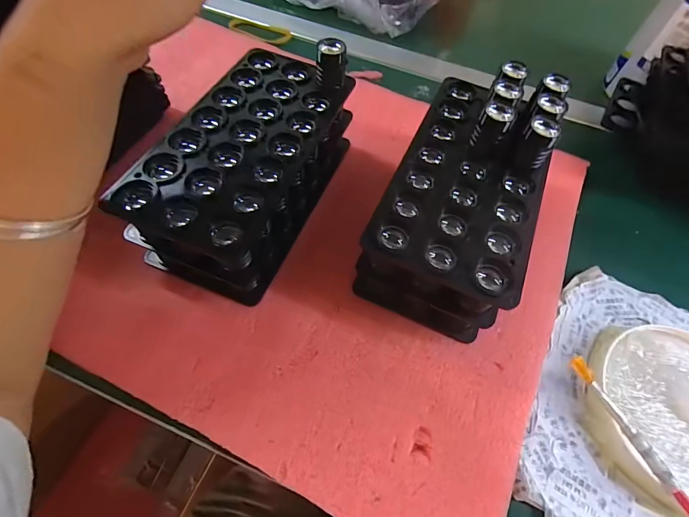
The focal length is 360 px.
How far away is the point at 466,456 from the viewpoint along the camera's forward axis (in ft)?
0.76

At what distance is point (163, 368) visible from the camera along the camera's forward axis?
0.790ft

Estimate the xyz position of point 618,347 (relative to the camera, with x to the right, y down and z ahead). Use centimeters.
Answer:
(20.4, 6.6, 26.6)

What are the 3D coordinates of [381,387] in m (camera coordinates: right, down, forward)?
(0.026, 0.089, 0.249)

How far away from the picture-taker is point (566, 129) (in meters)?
0.41

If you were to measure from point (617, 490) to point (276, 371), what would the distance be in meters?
0.23

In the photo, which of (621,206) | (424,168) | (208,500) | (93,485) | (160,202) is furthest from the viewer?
(93,485)

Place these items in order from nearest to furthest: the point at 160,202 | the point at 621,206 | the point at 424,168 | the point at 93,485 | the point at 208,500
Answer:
the point at 160,202 → the point at 424,168 → the point at 621,206 → the point at 208,500 → the point at 93,485

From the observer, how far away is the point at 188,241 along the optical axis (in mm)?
225

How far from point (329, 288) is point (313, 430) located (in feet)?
0.33

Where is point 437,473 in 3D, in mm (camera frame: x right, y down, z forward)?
(58, 134, 226)

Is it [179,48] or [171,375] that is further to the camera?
[179,48]

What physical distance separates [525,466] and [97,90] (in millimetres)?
330

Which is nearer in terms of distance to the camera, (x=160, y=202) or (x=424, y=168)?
(x=160, y=202)

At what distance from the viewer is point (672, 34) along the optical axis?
1.194ft

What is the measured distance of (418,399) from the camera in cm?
24.6

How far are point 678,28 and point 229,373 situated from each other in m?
0.54

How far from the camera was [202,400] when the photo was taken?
0.24 meters

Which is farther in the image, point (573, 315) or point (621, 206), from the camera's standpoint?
point (621, 206)

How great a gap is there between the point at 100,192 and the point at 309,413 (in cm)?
18.9

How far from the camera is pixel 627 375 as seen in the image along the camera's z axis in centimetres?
25.5

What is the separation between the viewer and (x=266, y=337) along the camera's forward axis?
0.861 ft

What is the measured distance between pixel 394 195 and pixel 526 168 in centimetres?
10.3
